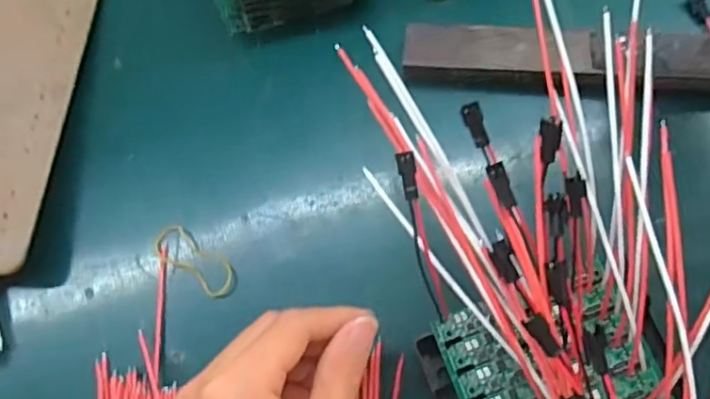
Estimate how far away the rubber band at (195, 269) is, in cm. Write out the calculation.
Endpoints: (158, 234), (233, 290)
True size ≈ 5.2 cm
Size in the image = √((233 - 158)² + (290 - 234)²) = 94 px
Focal length ≈ 620 px
Distance from the camera = focal length × true size / size in the image = 620 × 5.2 / 94 = 34.3 cm
